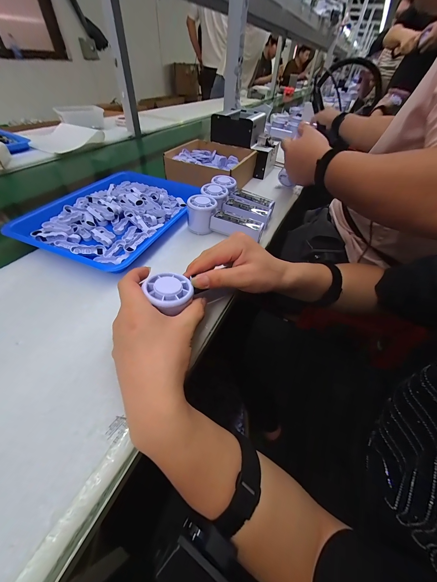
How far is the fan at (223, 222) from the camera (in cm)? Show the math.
Opposite edges: (188, 217), (263, 224)
True span ≈ 14.8 cm
Apparent span = √((263 - 188)² + (224 - 217)²) = 75 px
Focal length ≈ 220 px
Depth = focal length · true span / apparent span = 220 · 14.8 / 75 = 43.4 cm
